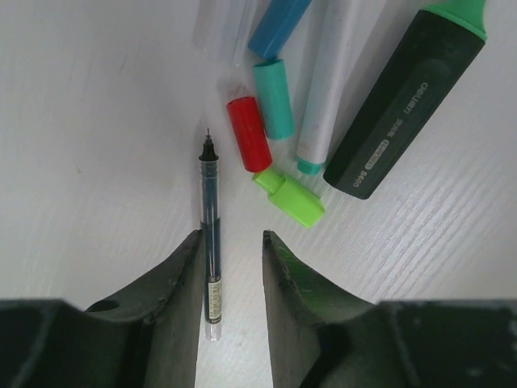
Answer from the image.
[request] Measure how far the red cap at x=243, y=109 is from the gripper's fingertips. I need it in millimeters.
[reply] 53 millimeters.
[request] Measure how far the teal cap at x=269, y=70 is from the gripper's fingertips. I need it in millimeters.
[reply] 69 millimeters.
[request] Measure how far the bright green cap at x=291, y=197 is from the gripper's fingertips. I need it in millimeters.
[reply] 31 millimeters.
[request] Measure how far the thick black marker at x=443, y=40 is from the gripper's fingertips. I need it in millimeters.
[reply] 107 millimeters.
